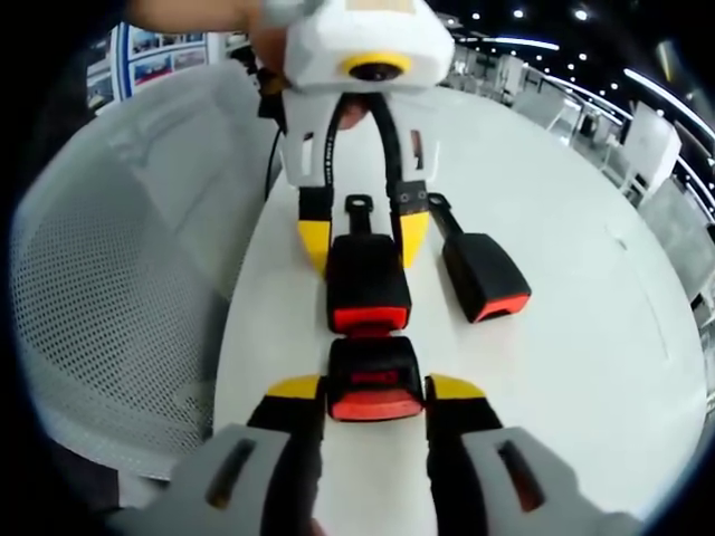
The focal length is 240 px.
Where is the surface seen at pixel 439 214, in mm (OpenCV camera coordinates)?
(74, -58, 224)

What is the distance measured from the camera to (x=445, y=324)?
0.159 m

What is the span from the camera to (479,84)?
3213mm

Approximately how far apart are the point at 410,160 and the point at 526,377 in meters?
0.174

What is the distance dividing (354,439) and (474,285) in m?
0.123

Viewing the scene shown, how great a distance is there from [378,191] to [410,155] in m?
0.123

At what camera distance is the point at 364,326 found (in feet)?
0.453

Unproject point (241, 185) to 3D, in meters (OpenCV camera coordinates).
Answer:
(-0.146, -0.102, 0.237)

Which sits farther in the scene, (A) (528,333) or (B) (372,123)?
(B) (372,123)

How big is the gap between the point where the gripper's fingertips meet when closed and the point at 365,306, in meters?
0.043

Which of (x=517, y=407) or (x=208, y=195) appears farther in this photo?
(x=208, y=195)

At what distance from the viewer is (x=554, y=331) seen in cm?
15.3

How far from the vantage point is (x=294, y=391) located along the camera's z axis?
0.284 feet

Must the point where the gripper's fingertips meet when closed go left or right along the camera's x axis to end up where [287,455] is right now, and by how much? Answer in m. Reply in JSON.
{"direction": "left", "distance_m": 0.026}

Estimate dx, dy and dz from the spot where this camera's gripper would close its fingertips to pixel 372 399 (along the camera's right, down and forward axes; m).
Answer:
(-0.001, 0.001, -0.021)

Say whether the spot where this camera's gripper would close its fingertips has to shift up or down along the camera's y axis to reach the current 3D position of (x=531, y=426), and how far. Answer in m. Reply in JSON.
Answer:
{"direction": "down", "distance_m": 0.045}

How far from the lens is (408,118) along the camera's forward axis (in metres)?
0.121

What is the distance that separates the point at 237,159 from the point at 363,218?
17.4 centimetres

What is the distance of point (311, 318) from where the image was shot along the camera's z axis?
0.518ft

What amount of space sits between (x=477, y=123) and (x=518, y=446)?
0.772 metres

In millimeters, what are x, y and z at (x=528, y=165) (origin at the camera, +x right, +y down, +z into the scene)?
(352, -231, 382)

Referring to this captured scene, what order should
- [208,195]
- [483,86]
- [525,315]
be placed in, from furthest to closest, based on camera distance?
[483,86], [208,195], [525,315]

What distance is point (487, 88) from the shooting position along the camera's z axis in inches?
126.87

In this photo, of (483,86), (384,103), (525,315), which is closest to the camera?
(384,103)

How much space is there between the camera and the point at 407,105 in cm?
11.5

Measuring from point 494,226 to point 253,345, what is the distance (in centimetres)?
25.8

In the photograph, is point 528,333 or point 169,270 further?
point 528,333
